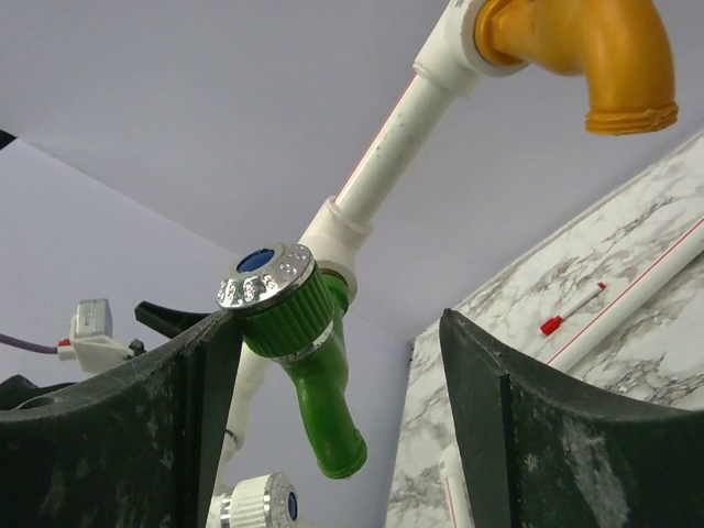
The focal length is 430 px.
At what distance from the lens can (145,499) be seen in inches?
3.24

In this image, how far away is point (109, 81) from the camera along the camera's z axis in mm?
700

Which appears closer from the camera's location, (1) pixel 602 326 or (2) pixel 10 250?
(1) pixel 602 326

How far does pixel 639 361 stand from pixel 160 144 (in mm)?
800

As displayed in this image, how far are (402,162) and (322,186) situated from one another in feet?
1.790

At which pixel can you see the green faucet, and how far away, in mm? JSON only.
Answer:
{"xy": [314, 385], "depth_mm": 160}

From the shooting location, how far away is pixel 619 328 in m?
0.510

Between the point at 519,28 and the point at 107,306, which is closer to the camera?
the point at 519,28

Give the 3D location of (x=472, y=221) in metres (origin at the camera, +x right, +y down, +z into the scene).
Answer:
(0.205, -0.080, 0.755)

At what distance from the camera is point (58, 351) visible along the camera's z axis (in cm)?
38.4

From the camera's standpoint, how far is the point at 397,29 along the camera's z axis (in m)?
0.551

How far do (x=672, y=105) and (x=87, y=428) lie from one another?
0.466 ft

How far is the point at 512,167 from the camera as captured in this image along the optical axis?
0.665 m

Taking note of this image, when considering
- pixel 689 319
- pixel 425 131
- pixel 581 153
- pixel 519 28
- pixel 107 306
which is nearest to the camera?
pixel 519 28

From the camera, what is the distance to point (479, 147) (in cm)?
65.5

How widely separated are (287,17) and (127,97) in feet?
1.090

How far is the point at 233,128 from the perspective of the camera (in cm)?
71.3

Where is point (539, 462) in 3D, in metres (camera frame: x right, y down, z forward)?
(0.030, 0.032, 0.070)
